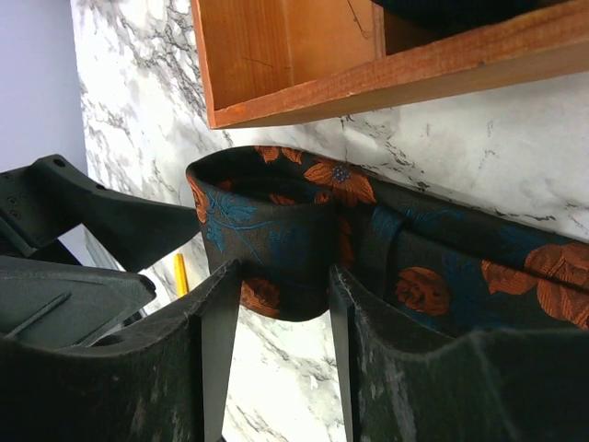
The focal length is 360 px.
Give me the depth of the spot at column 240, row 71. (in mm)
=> ~154 millimetres
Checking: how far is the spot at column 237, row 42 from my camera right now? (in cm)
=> ~15.2 centimetres
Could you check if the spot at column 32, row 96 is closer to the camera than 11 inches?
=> no
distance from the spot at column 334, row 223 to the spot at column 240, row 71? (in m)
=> ~0.076 metres
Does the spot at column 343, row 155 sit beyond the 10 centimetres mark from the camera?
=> yes
